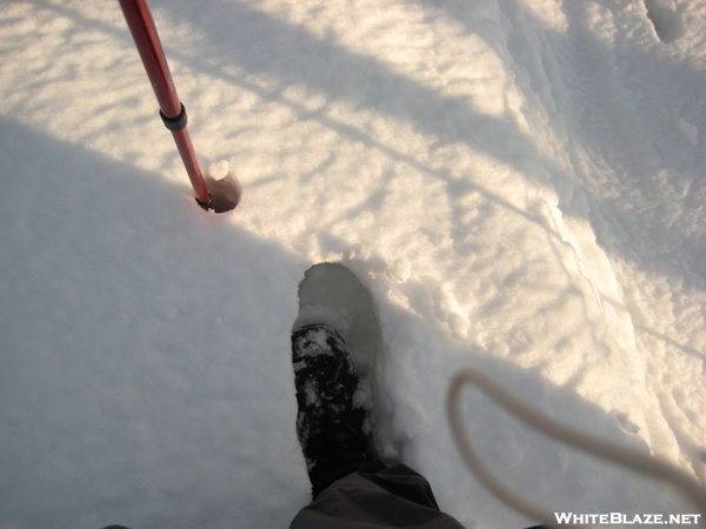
depth order the snow-covered boot at 327,406 vs pixel 464,64 - farther = pixel 464,64
depth order pixel 212,268 vs pixel 417,15 - farther = pixel 417,15
pixel 526,347 depth value = 63.9 cm
d(pixel 417,15, the snow-covered boot at 327,406) = 67.9 cm
